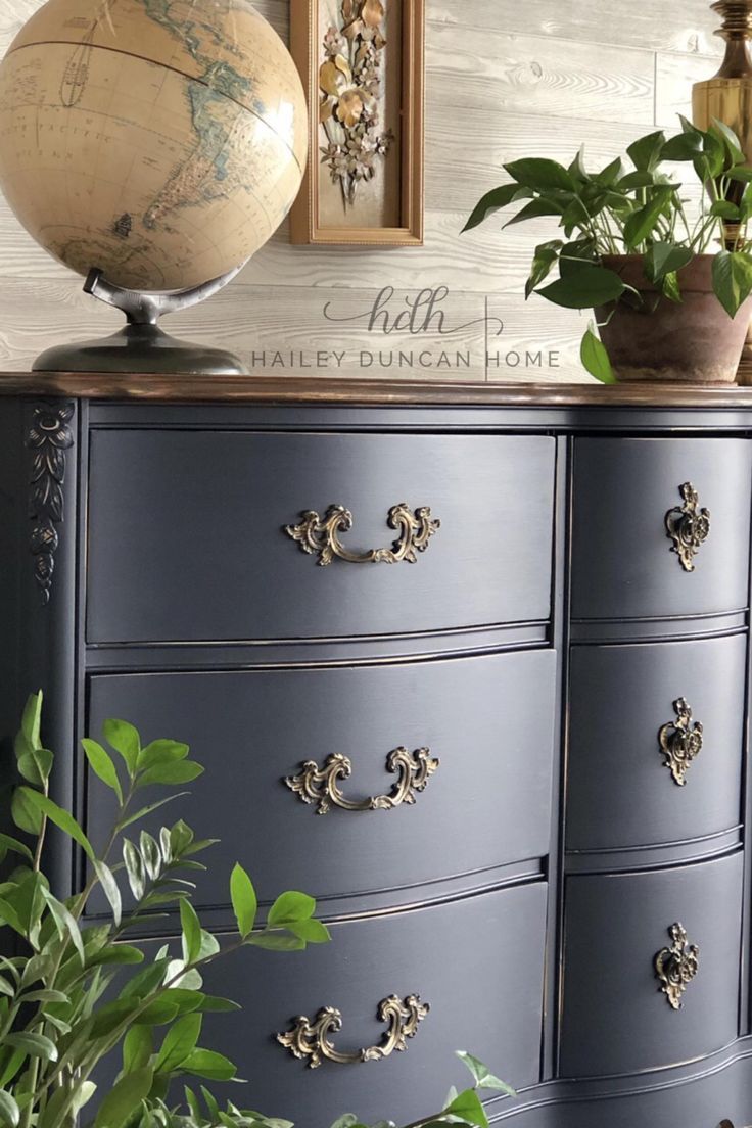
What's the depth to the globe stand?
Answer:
1.88 m
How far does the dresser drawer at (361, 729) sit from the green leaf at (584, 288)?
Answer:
0.54 m
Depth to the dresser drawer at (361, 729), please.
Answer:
1.85 m
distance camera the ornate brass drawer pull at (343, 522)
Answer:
1.83 m
